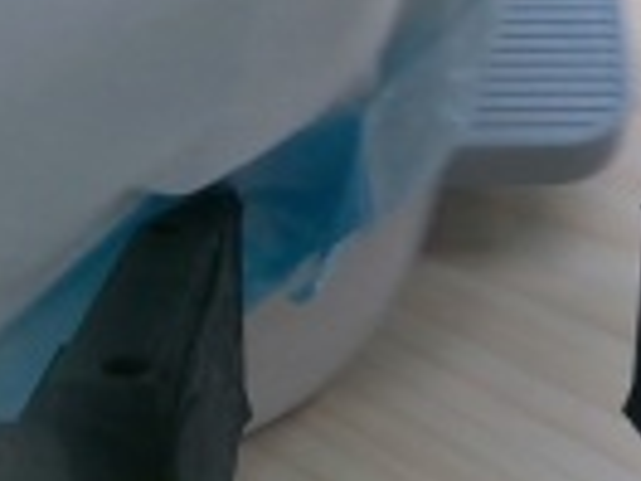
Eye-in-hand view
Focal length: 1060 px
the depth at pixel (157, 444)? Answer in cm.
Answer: 7.2 cm.
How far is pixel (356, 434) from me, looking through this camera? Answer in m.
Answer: 0.168 m.
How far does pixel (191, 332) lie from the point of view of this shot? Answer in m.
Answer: 0.081 m.
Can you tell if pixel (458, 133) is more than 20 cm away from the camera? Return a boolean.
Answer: False
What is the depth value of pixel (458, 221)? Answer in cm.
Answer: 19.1 cm.
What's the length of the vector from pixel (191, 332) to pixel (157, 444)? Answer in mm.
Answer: 11 mm.
